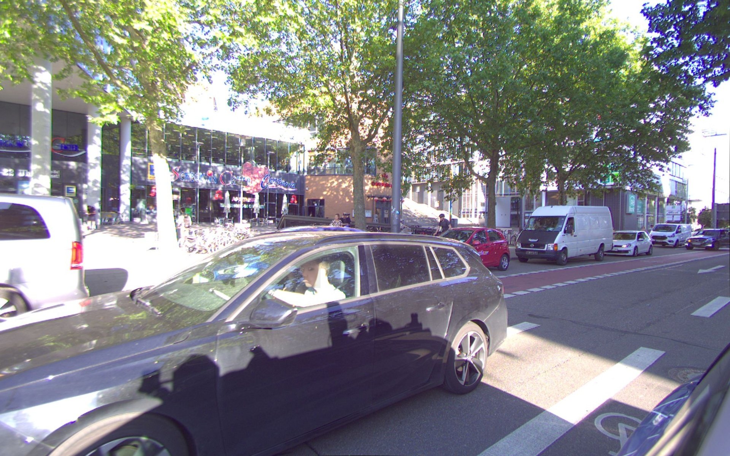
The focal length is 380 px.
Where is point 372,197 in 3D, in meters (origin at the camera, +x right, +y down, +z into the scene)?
(1.42, -3.01, 45.29)

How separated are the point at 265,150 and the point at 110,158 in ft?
66.1

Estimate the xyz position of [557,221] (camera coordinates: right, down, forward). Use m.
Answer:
(9.14, -0.10, 17.50)

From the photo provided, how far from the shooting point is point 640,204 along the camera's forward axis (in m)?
55.8

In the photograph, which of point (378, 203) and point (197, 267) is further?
point (378, 203)

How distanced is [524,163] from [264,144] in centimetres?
2758

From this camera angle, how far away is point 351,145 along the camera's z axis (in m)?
18.7

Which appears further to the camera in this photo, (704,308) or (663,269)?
(663,269)

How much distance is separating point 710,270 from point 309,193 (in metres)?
38.2

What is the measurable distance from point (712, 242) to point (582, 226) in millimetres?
20017

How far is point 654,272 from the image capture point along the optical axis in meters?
12.6

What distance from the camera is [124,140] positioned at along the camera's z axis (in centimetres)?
3403

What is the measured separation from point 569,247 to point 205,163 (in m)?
35.1

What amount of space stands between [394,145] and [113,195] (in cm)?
3067

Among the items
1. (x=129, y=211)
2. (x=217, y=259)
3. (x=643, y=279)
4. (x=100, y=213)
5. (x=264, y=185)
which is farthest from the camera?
(x=264, y=185)

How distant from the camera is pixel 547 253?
50.0ft

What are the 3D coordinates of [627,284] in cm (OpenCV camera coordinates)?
(696, 154, 981)

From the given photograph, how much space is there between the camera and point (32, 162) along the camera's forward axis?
19.7 metres

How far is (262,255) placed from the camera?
2562mm

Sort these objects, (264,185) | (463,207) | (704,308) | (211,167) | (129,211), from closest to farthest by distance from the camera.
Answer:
(704,308)
(129,211)
(211,167)
(264,185)
(463,207)

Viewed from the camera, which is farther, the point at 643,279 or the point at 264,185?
the point at 264,185

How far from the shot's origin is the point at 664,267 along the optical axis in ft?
46.7

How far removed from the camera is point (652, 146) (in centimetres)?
2815
